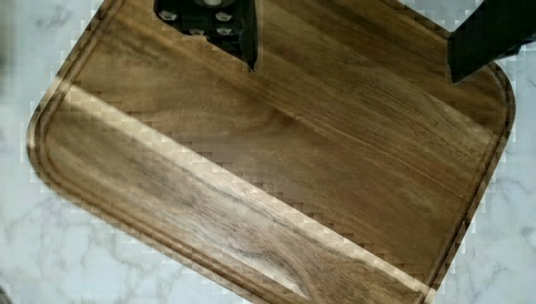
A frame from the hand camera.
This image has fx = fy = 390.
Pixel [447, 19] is 0.0 cm above the counter.
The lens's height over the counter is 36.6 cm.
